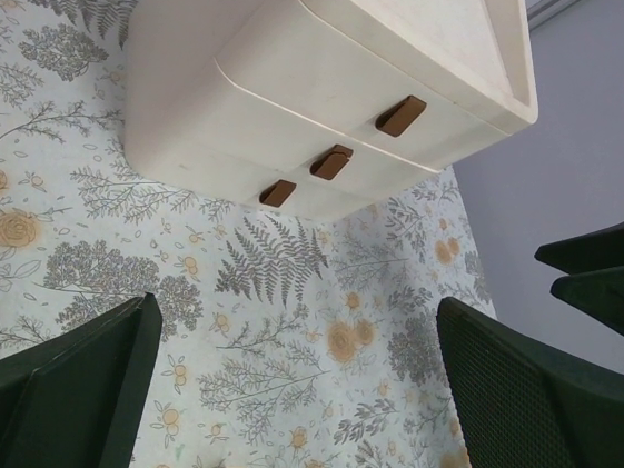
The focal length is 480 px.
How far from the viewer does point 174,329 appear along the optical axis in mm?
398

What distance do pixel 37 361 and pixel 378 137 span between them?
1.123 feet

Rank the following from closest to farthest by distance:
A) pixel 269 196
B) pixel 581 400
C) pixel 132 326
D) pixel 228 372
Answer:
pixel 581 400 → pixel 132 326 → pixel 228 372 → pixel 269 196

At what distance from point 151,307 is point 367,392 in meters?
0.428

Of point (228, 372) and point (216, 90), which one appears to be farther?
point (228, 372)

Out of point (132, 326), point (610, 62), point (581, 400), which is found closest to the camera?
point (581, 400)

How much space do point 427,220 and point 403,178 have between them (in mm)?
276

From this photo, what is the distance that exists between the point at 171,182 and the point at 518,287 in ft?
2.108

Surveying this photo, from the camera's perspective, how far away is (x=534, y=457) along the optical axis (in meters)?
0.086

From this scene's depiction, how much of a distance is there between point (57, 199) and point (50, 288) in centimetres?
7.2

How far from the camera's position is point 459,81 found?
33.9 cm

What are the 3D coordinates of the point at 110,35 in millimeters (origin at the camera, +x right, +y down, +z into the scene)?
(-193, -191, 455)

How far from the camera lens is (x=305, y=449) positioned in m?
0.446

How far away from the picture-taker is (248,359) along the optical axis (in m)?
0.438

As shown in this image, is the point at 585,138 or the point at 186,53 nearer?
the point at 186,53

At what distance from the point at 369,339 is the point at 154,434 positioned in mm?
276

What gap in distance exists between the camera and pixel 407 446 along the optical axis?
1.774 feet

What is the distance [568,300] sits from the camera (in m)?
0.340

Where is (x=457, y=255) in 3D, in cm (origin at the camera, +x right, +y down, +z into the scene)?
(23.1, 3.4, 76.2)

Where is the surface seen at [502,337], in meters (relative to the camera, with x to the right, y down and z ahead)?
(0.041, 0.023, 0.104)

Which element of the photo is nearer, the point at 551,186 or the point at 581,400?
the point at 581,400

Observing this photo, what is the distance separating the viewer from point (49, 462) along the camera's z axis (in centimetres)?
8.4

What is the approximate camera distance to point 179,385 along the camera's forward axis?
38.5cm
